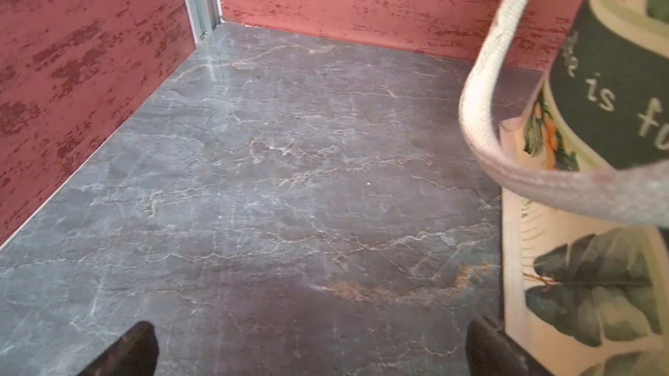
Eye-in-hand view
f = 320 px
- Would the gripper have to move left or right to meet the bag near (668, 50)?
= right
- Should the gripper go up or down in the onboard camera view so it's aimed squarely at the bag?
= up
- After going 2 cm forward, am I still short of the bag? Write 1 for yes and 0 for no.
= 1
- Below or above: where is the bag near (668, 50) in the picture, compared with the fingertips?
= above
